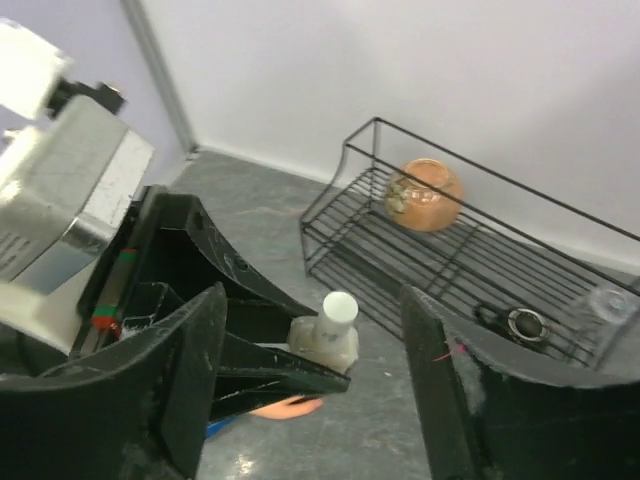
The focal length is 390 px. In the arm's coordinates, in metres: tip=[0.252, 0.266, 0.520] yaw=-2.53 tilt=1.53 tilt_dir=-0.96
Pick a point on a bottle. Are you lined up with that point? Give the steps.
Bottle: pixel (323, 339)
Going straight down, the gripper lands at: (321, 342)
Offset right in the picture ≈ 0.001 m
Offset up in the picture ≈ 0.002 m
Picture right, in the arm's axes = (cos(yaw), sin(yaw)) = (cos(-2.53), sin(-2.53)) = (-0.819, -0.574)
Picture up, in the arm's axes = (-sin(yaw), cos(yaw)) = (0.574, -0.819)
Move = offset right · picture right + offset up · picture up = 0.001 · (-0.819, -0.574) + 0.002 · (0.574, -0.819) = (0.000, -0.002) m
Goal = tip + move = (0.252, 0.266) + (0.000, -0.002) = (0.252, 0.264) m
Distance to move = √(0.000² + (-0.002)²) = 0.002 m
Lined up (within 0.02 m)? 0.002 < 0.02, so yes
